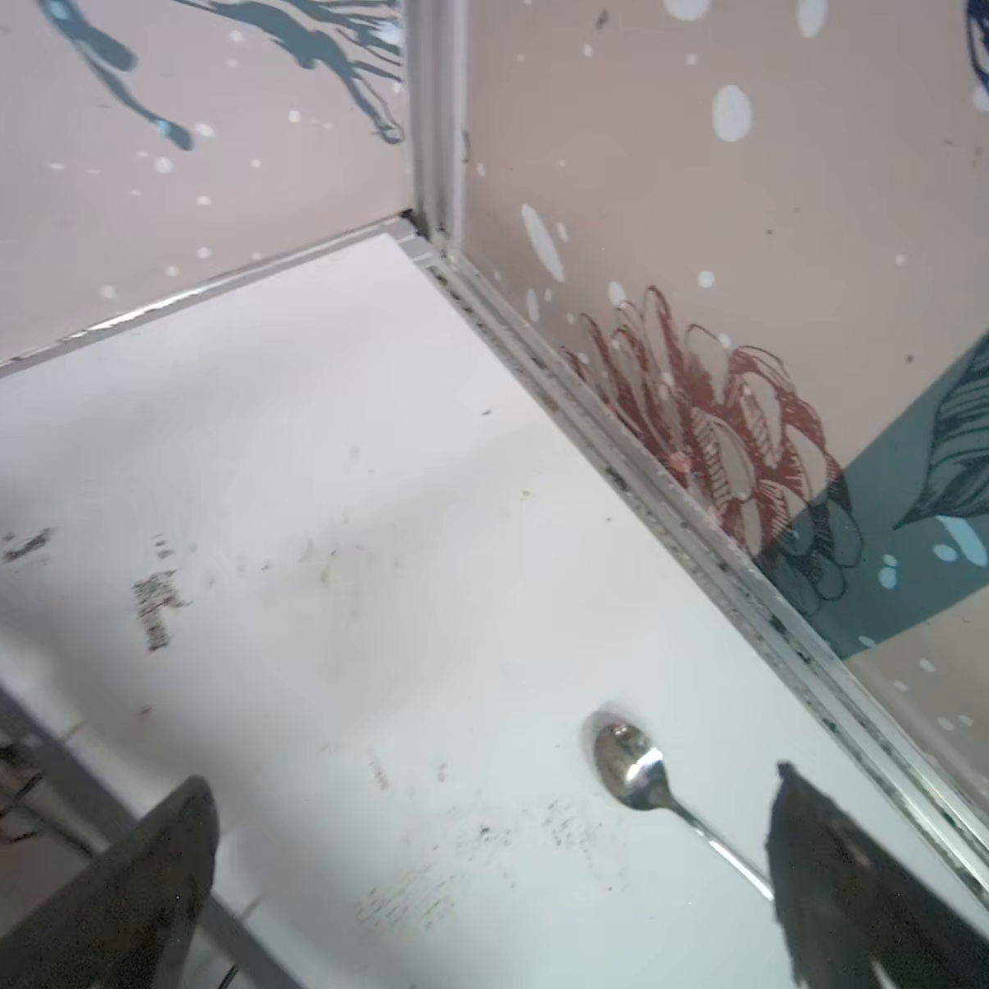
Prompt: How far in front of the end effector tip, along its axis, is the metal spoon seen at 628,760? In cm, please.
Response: 13.7 cm.

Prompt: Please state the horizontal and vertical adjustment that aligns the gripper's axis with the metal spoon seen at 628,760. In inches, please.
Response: Right: 2.8 in / down: 6.4 in.

